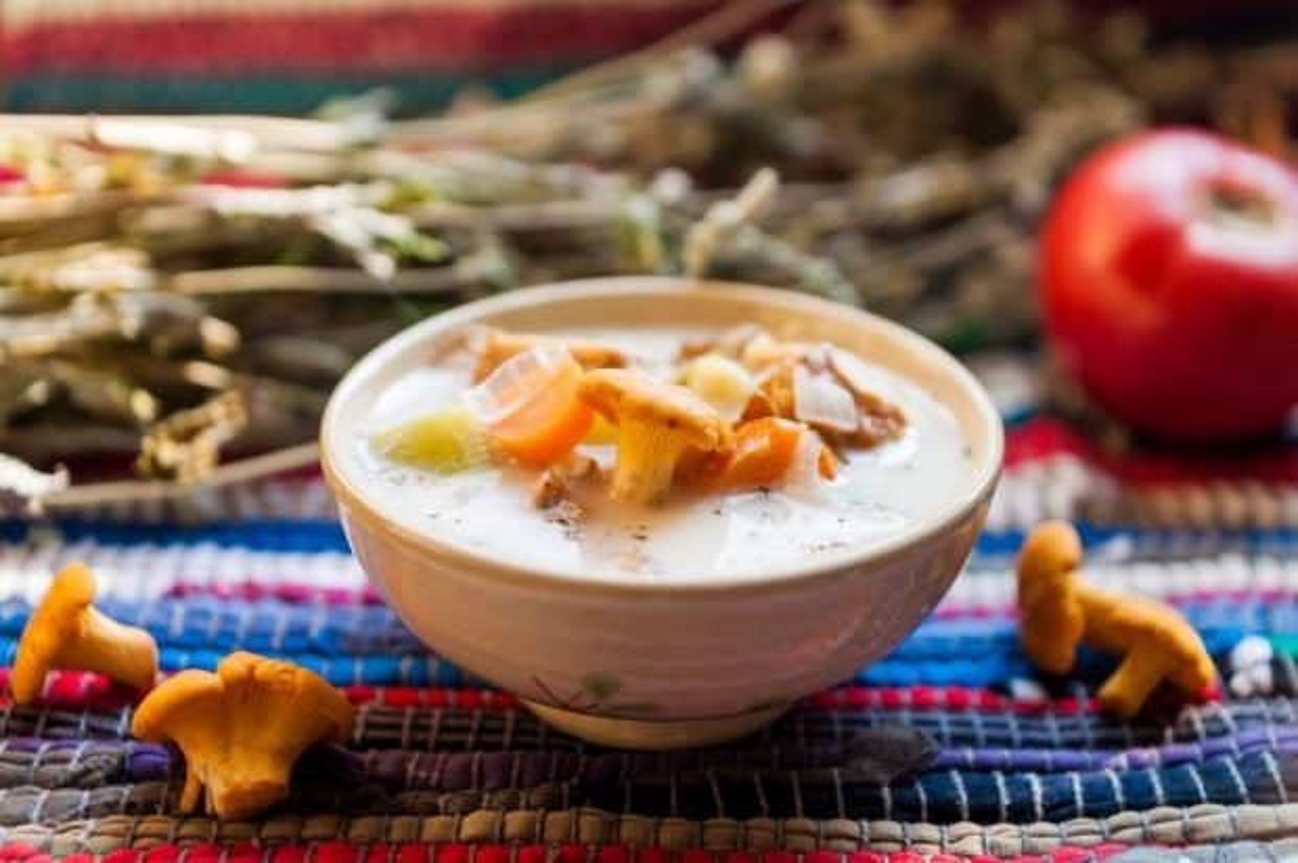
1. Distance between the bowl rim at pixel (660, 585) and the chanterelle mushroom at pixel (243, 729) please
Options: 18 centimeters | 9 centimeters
9 centimeters
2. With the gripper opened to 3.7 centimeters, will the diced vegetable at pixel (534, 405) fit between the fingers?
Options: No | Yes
Yes
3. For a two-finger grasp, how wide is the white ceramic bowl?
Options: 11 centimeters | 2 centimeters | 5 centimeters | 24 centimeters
11 centimeters
